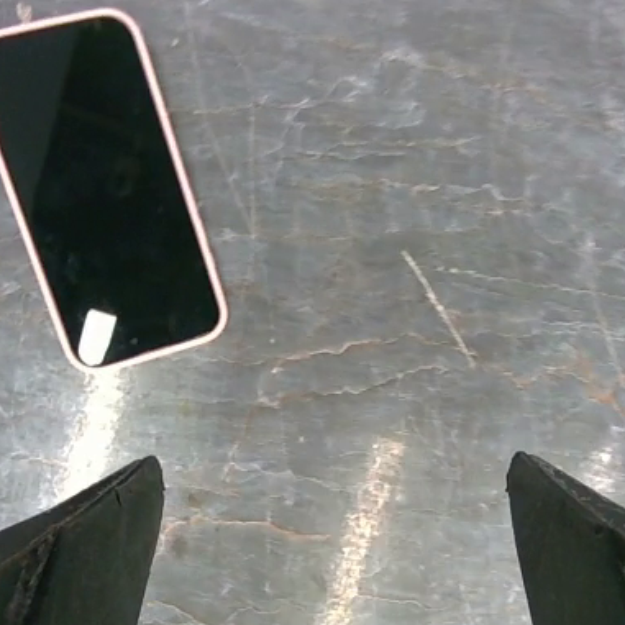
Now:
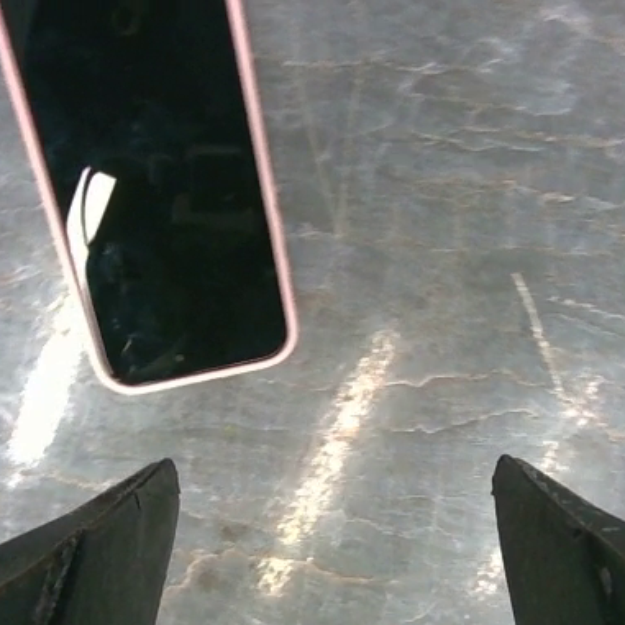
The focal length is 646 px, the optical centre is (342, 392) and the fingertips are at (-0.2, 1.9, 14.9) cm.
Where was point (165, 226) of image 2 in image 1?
[112, 236]
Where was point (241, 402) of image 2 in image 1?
[191, 380]
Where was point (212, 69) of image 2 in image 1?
[137, 119]
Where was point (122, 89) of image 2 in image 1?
[72, 140]
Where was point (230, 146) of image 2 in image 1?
[157, 171]
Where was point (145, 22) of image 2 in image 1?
[84, 92]
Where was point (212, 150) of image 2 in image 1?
[143, 175]
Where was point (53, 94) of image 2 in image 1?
[20, 151]
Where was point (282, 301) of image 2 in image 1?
[212, 287]
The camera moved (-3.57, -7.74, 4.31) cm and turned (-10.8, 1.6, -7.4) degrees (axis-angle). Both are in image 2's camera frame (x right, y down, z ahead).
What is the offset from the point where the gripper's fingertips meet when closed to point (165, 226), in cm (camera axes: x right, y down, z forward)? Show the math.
Match in image 1: (112, 236)
Lens distortion: small
Without the rotation = (112, 236) rotated by (10.8, -1.6, 7.4) degrees = (106, 64)
Disparity in y = 64 - 226 = -162 px
Pixels from centre = 64 - 392 = -328 px
Depth = (focal length * move down - pixels from centre * move ahead) / disparity = (646 * (-7.74) - (-328) * 4.31) / (-162) = (-5000.04 - (-1413.68)) / (-162) = -3586.36 / (-162) = 22.1 cm
Right of the camera = (x - centre x) * depth / focal length = (165 - 342) * 22.1 / 646 = -6.1 cm
Down from the camera = (y - centre y) * depth / focal length = (226 - 392) * 22.1 / 646 = -5.7 cm
From the fingertips = (right, down, depth) - fingertips = (-6.1, -5.7, 22.1) - (-0.2, 1.9, 14.9) = (-5.9, -7.6, 7.2) cm
Would the fingertips close on that exact spot? no
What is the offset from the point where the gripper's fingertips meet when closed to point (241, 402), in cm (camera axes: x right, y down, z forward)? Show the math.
Match in image 1: (191, 380)
Lens distortion: small
Without the rotation = (191, 380) rotated by (10.8, -1.6, 7.4) degrees = (179, 235)
Disparity in y = 235 - 402 = -167 px
Pixels from centre = 235 - 392 = -157 px
Depth = (focal length * move down - pixels from centre * move ahead) / disparity = (646 * (-7.74) - (-157) * 4.31) / (-167) = (-5000.04 - (-676.67)) / (-167) = -4323.37 / (-167) = 25.9 cm
Right of the camera = (x - centre x) * depth / focal length = (241 - 342) * 25.9 / 646 = -4.0 cm
Down from the camera = (y - centre y) * depth / focal length = (402 - 392) * 25.9 / 646 = 0.4 cm
From the fingertips = (right, down, depth) - fingertips = (-4.0, 0.4, 25.9) - (-0.2, 1.9, 14.9) = (-3.8, -1.5, 11.0) cm
Would the fingertips close on that exact spot? no
